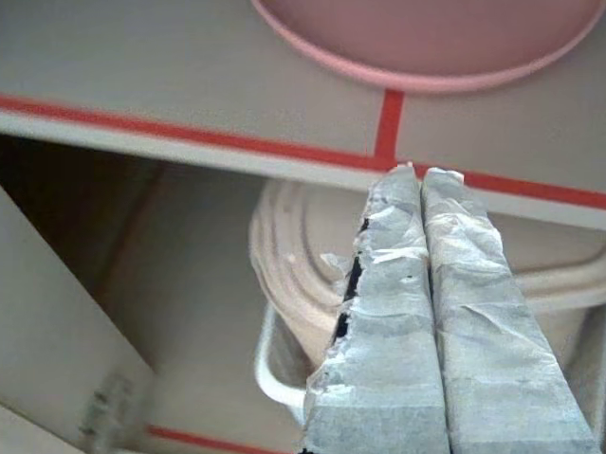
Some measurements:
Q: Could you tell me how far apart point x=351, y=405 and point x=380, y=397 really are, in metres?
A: 0.004 m
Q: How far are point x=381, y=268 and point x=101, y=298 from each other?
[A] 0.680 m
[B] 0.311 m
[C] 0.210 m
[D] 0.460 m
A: [A] 0.680 m
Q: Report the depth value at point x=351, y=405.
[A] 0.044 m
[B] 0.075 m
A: [B] 0.075 m
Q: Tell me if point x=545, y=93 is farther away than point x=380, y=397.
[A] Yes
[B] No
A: [A] Yes
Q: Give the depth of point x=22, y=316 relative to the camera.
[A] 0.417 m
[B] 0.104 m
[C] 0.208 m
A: [A] 0.417 m
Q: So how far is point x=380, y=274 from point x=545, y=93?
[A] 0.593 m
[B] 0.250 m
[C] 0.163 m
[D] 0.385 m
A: [B] 0.250 m
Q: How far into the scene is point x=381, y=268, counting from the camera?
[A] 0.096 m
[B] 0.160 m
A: [A] 0.096 m
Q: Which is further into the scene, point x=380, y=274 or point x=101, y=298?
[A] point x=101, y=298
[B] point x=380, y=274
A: [A] point x=101, y=298
